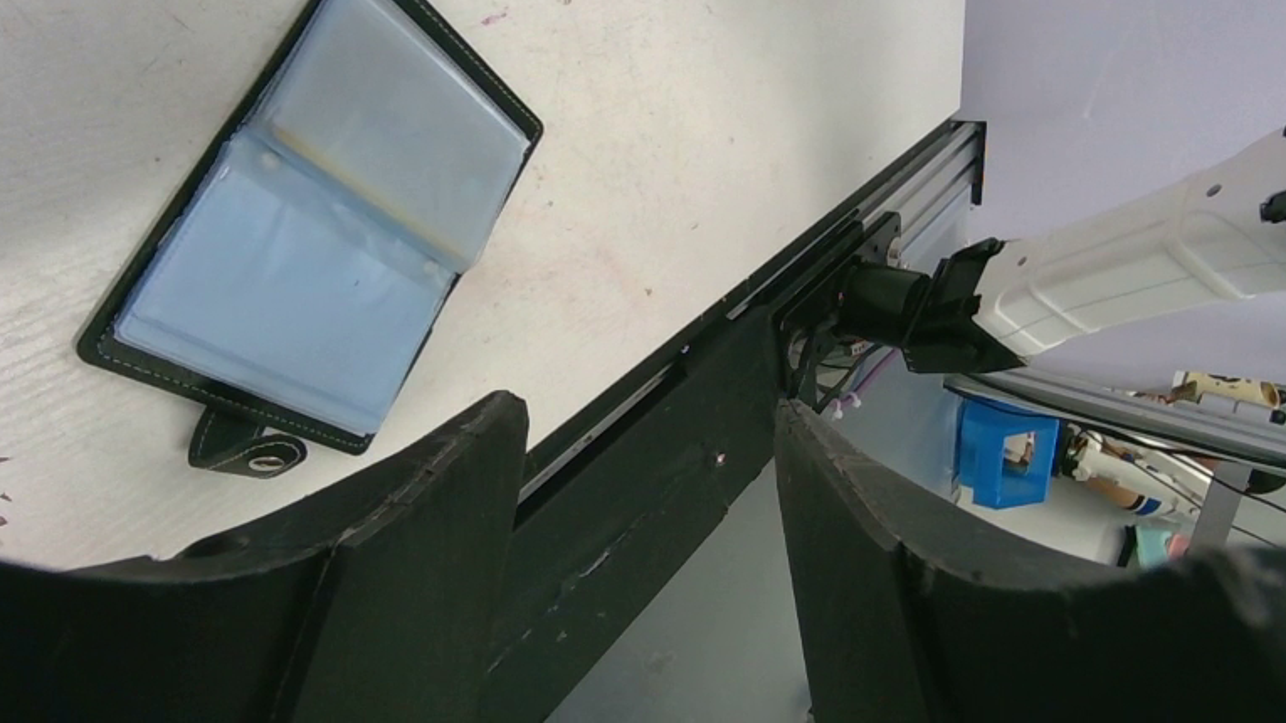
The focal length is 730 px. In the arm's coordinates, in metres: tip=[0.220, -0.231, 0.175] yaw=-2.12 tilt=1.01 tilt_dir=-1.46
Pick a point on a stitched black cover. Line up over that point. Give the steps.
Stitched black cover: at (103, 352)
Going straight down, the gripper lands at: (288, 278)
Offset right in the image ≈ -0.055 m
Offset up in the image ≈ -0.012 m
Image right, in the arm's axes = (cos(yaw), sin(yaw)) = (cos(-2.12), sin(-2.12)) = (-0.522, -0.853)
Image up, in the arm's axes = (-sin(yaw), cos(yaw)) = (0.853, -0.522)
Move = offset right × image right + offset up × image up = -0.055 × (-0.522, -0.853) + (-0.012) × (0.853, -0.522) = (0.018, 0.053) m
New position = tip + move = (0.220, -0.231) + (0.018, 0.053) = (0.238, -0.178) m
Length of the move = √(0.018² + 0.053²) = 0.056 m
Lined up before the move (within 0.02 m)? 0.056 ≥ 0.02, so no
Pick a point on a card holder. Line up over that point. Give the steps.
Card holder: at (268, 311)
Going straight down, the gripper lands at: (288, 278)
Offset right in the image ≈ -0.009 m
Offset up in the image ≈ -0.010 m
Image right, in the arm's axes = (cos(yaw), sin(yaw)) = (cos(-2.12), sin(-2.12)) = (-0.522, -0.853)
Image up, in the arm's axes = (-sin(yaw), cos(yaw)) = (0.853, -0.522)
Move = offset right × image right + offset up × image up = -0.009 × (-0.522, -0.853) + (-0.010) × (0.853, -0.522) = (-0.004, 0.013) m
New position = tip + move = (0.220, -0.231) + (-0.004, 0.013) = (0.216, -0.218) m
Length of the move = √((-0.004)² + 0.013²) = 0.014 m
Lined up before the move (within 0.02 m)? 0.014 < 0.02, so yes
